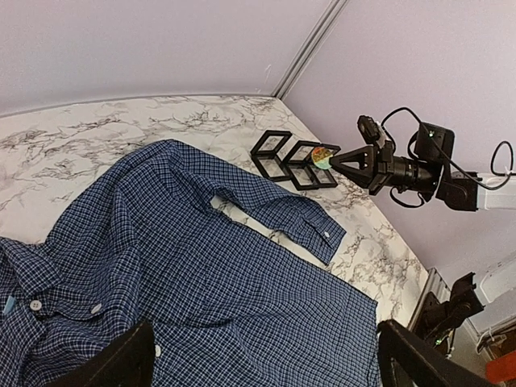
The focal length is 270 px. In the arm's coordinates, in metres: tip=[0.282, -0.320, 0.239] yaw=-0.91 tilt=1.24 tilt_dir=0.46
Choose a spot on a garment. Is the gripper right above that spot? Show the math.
Garment: at (243, 314)
Going straight down, the gripper lands at: (167, 375)
Gap right in the picture ≈ 0.083 m
Gap up in the picture ≈ 0.089 m
Picture right, in the arm's axes = (cos(yaw), sin(yaw)) = (cos(-0.91), sin(-0.91)) = (0.614, -0.790)
Picture up, in the arm's axes = (-sin(yaw), cos(yaw)) = (0.790, 0.614)
Move = gap right × picture right + gap up × picture up = 0.083 × (0.614, -0.790) + 0.089 × (0.790, 0.614) = (0.121, -0.011) m
Goal = tip + move = (0.282, -0.320) + (0.121, -0.011) = (0.403, -0.331) m
Length of the move = √(0.121² + (-0.011)²) = 0.121 m
Lined up (within 0.02 m)? 0.121 ≥ 0.02, so no
